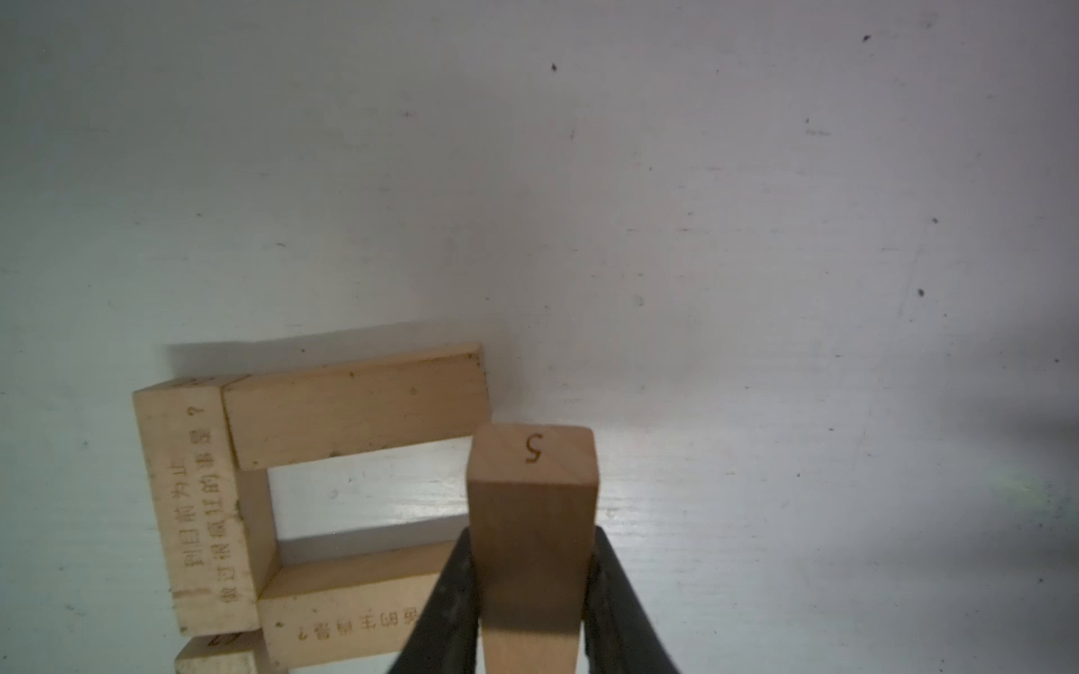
Question: How far do you reckon the printed crossbar at pixel (350,606) is from the side block at pixel (193,502)? In centimetres, please. A rough figure will do.
Answer: 6 centimeters

Question: Determine whether the plain crossbar at pixel (357,402) is narrower than 1 centimeter.
Answer: nope

Question: I'm curious how long the plain crossbar at pixel (357,402) is. In centimetres, please. A rough figure will do.
Answer: 8 centimeters

Question: how far away is the printed crossbar at pixel (350,606) from the camera in this shot
In centimetres, please. A rough figure will do.
Answer: 12 centimeters

